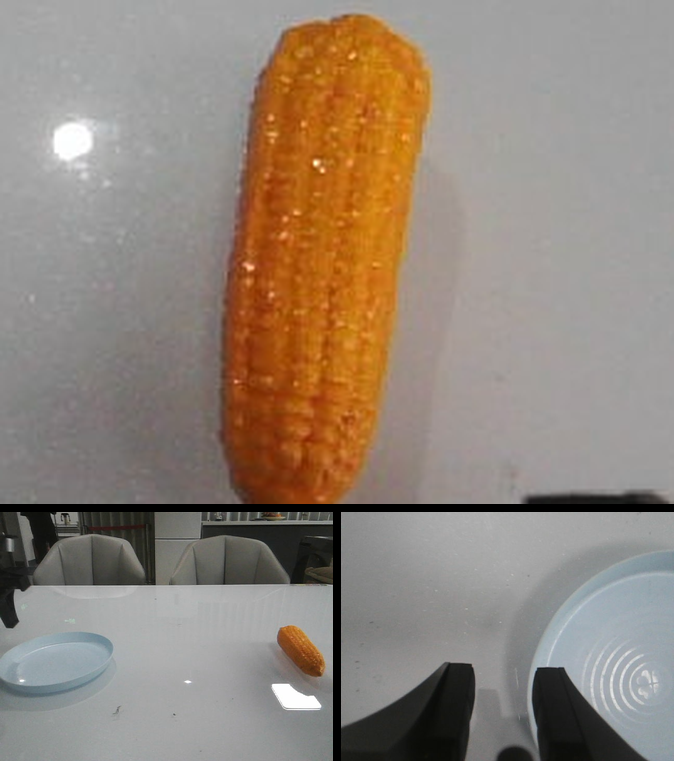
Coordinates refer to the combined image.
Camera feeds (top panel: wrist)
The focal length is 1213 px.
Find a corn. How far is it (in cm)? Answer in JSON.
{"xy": [324, 273], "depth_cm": 28.9}
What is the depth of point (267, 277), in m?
0.291
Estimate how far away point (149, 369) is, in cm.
32.7
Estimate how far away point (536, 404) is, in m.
0.313
